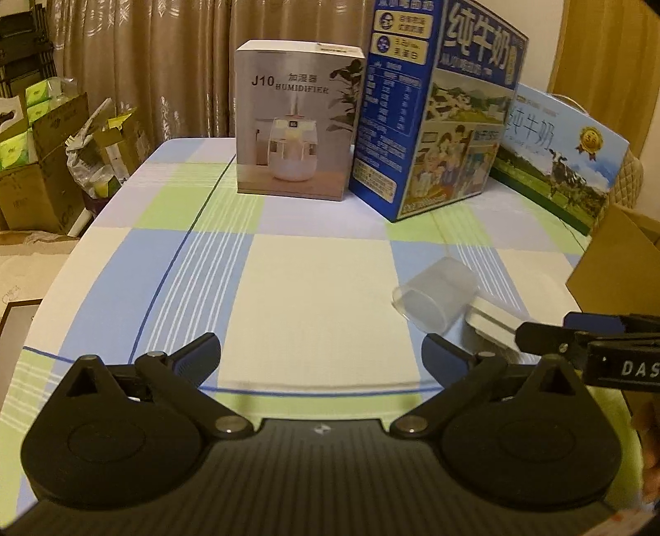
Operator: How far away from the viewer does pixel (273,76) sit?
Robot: Somewhere near 27.1 cm.
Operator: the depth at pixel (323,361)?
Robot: Close to 21.3 cm.
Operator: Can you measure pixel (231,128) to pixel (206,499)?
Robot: It comes to 142.1 cm.
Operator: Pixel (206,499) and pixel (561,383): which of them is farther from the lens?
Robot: I'd go with pixel (561,383).
